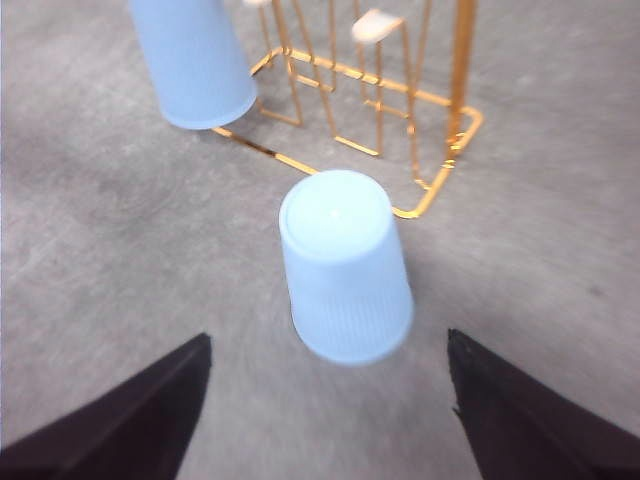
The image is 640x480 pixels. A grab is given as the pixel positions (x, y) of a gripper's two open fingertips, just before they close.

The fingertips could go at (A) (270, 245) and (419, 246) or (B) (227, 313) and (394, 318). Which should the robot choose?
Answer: A

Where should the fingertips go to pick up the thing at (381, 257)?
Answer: [[269, 272], [417, 247]]

